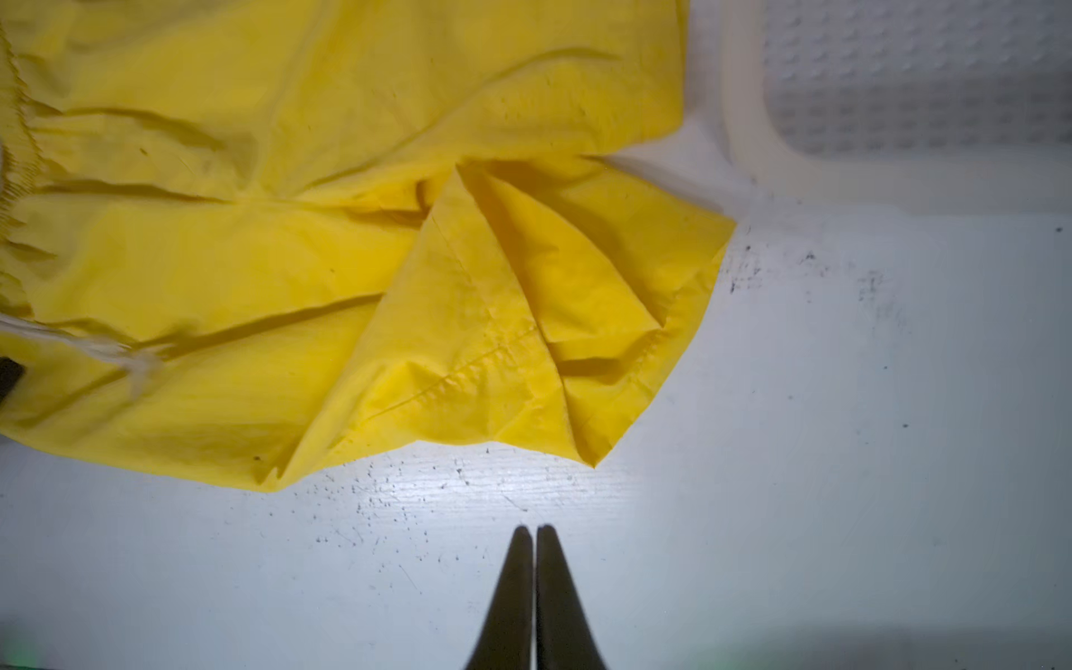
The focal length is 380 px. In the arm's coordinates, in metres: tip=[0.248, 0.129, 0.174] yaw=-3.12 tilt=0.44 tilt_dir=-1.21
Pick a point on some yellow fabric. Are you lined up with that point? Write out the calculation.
Yellow fabric: pixel (307, 196)
Going straight down, the gripper lands at: (563, 410)
Offset right in the image ~ -0.159 m
Offset up in the image ~ 0.121 m
Image right, in the arm's axes = (cos(yaw), sin(yaw)) = (cos(-3.12), sin(-3.12)) = (-1.000, -0.022)
Image up, in the arm's axes = (-sin(yaw), cos(yaw)) = (0.022, -1.000)
Move = offset right * image right + offset up * image up = -0.159 * (-1.000, -0.022) + 0.121 * (0.022, -1.000) = (0.162, -0.118) m
Target = tip + move = (0.248, 0.129) + (0.162, -0.118) = (0.410, 0.011) m
Length of the move = sqrt(0.162**2 + (-0.118)**2) = 0.200 m
Lined up (within 0.02 m)? 0.200 >= 0.02, so no
